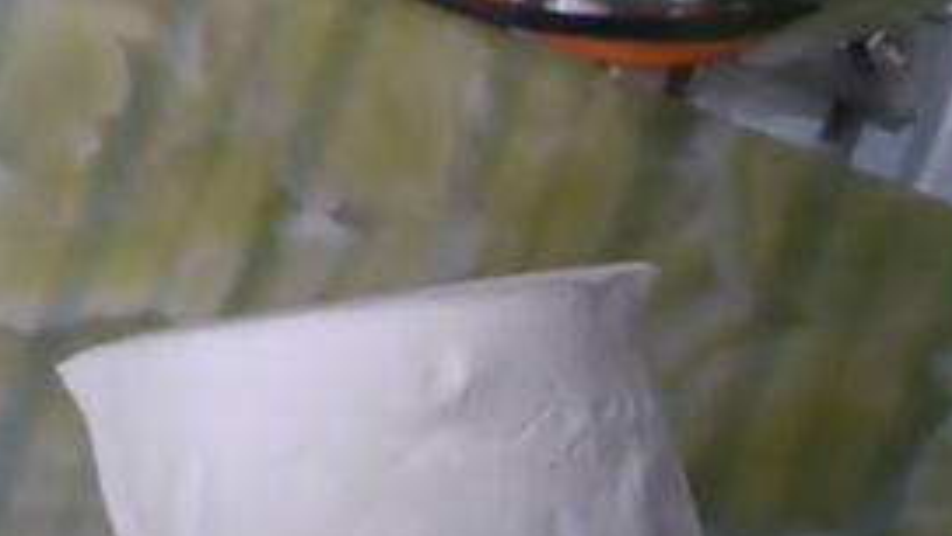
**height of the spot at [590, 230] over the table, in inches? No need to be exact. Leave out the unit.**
0

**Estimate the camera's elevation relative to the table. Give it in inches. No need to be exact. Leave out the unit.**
15

